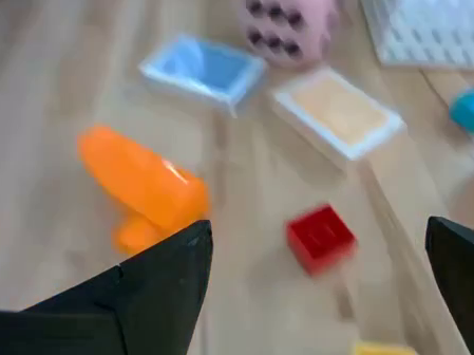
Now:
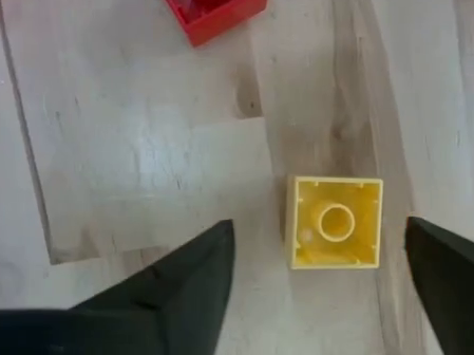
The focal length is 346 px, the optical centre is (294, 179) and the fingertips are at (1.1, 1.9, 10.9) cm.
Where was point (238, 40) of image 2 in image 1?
[335, 274]
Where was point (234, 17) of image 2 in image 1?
[332, 262]
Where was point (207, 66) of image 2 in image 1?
[317, 289]
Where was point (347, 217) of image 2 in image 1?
out of view
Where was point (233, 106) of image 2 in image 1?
[336, 313]
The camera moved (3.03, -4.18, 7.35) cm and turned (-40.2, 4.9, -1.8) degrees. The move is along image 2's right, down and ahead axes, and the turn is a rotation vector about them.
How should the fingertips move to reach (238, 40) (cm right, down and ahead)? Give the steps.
Same point in image 1: (335, 274)
Lens distortion: small
Without the rotation = (335, 274) rotated by (40.2, -4.9, 1.8) degrees = (306, 20)
Disparity in x = 306 - 238 = 68 px
Pixels from centre = 306 - 294 = 12 px
Depth = (focal length * move right - pixels from centre * move ahead) / disparity = (346 * 3.03 - 12 * 7.35) / 68 = (1048.38 - 88.2) / 68 = 960.18 / 68 = 14.1 cm
Right of the camera = (x - centre x) * depth / focal length = (238 - 294) * 14.1 / 346 = -2.3 cm
Down from the camera = (y - centre y) * depth / focal length = (40 - 179) * 14.1 / 346 = -5.7 cm
From the fingertips = (right, down, depth) - fingertips = (-2.3, -5.7, 14.1) - (1.1, 1.9, 10.9) = (-3.4, -7.6, 3.2) cm
Would the fingertips close on that exact spot? no
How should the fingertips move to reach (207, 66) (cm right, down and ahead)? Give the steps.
Same point in image 1: (317, 289)
Lens distortion: small
Without the rotation = (317, 289) rotated by (40.2, -4.9, 1.8) degrees = (287, 35)
Disparity in x = 287 - 207 = 80 px
Pixels from centre = 287 - 294 = -7 px
Depth = (focal length * move right - pixels from centre * move ahead) / disparity = (346 * 3.03 - (-7) * 7.35) / 80 = (1048.38 - (-51.45)) / 80 = 1099.83 / 80 = 13.7 cm
Right of the camera = (x - centre x) * depth / focal length = (207 - 294) * 13.7 / 346 = -3.4 cm
Down from the camera = (y - centre y) * depth / focal length = (66 - 179) * 13.7 / 346 = -4.5 cm
From the fingertips = (right, down, depth) - fingertips = (-3.4, -4.5, 13.7) - (1.1, 1.9, 10.9) = (-4.5, -6.4, 2.8) cm
Would the fingertips close on that exact spot? no
